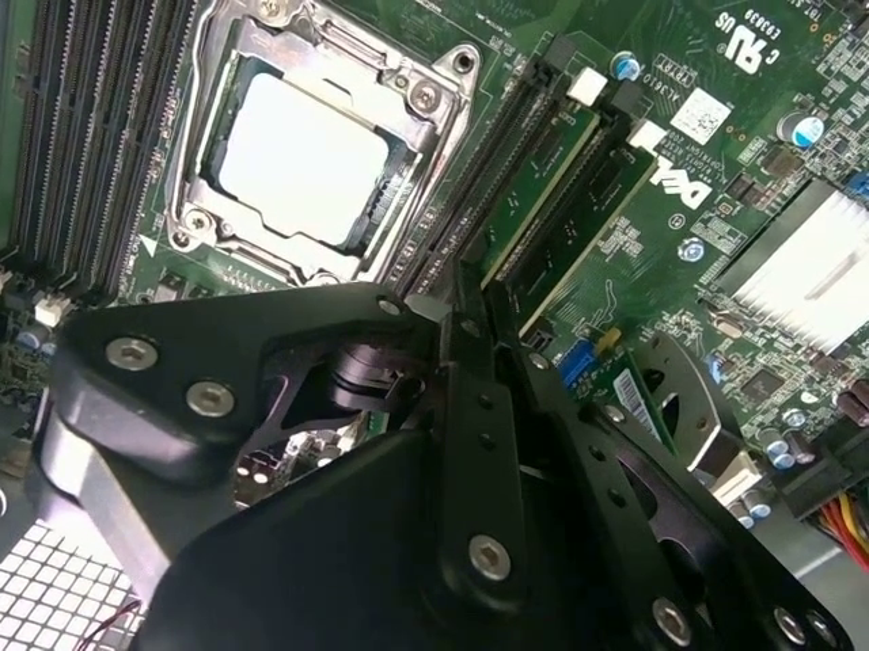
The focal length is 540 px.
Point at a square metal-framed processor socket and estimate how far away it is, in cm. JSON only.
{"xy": [321, 132], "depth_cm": 15.5}
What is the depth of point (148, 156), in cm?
16.7
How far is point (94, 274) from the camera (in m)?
0.19
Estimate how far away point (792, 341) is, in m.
0.19
